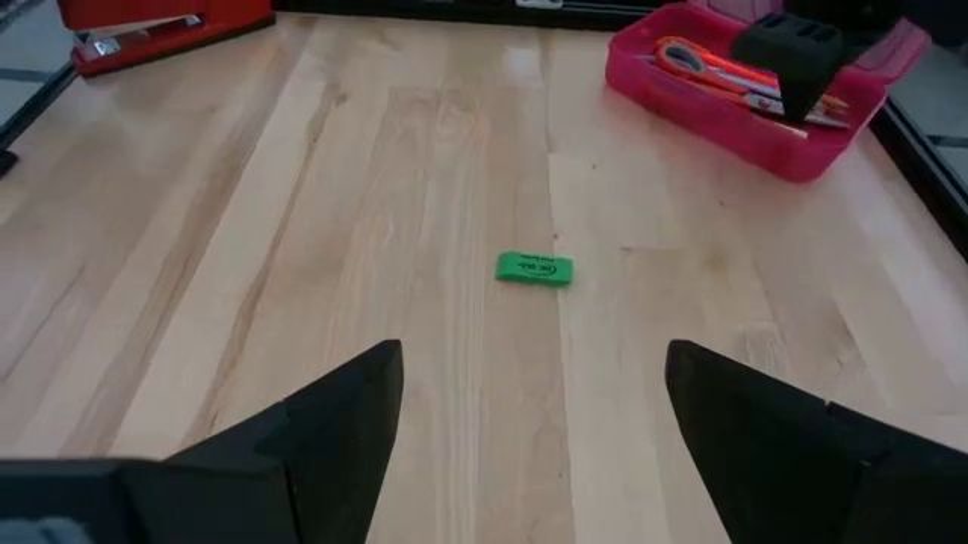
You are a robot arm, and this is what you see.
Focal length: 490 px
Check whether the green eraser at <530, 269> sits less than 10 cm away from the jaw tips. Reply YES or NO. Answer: NO
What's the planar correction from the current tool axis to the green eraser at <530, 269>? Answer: right: 1.8 cm / down: 5.4 cm
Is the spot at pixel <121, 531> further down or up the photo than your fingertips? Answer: down
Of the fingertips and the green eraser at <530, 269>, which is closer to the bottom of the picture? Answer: the fingertips
